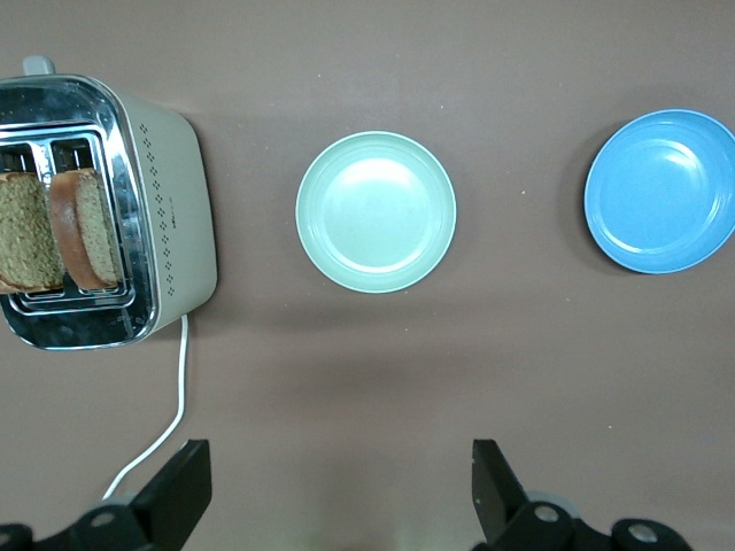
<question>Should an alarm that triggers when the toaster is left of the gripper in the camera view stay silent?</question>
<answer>no</answer>
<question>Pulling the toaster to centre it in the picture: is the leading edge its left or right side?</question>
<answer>right</answer>
